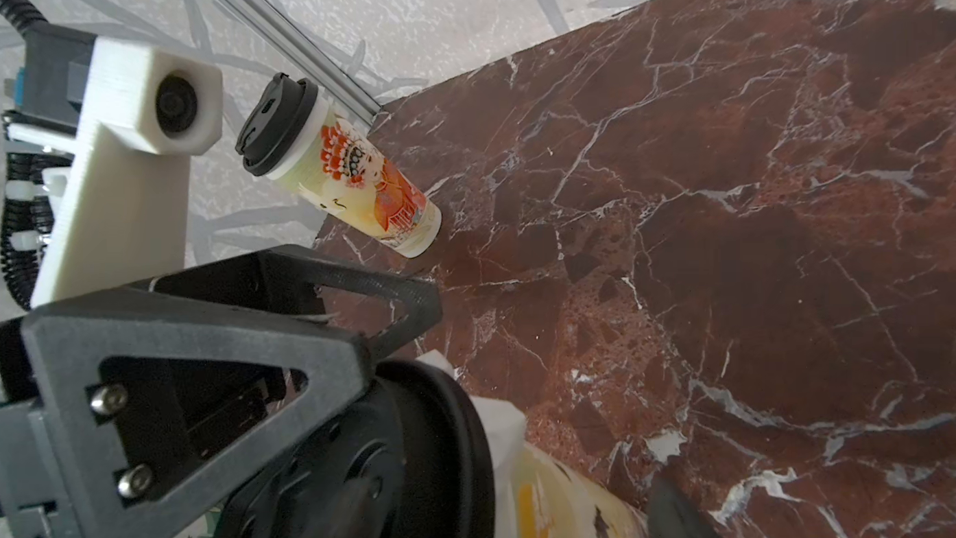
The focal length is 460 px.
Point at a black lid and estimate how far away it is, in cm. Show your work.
Position in the image: (273, 125)
Endpoints: (247, 169), (300, 79)
Size in the image = √((300 - 247)² + (169 - 79)²) = 104 px
Physical size ≈ 8.2 cm
Distance from the camera = focal length · physical size / size in the image = 460 · 8.2 / 104 = 36.3 cm
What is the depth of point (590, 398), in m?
0.290
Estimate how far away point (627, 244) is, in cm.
32.8
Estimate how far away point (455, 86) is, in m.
0.621
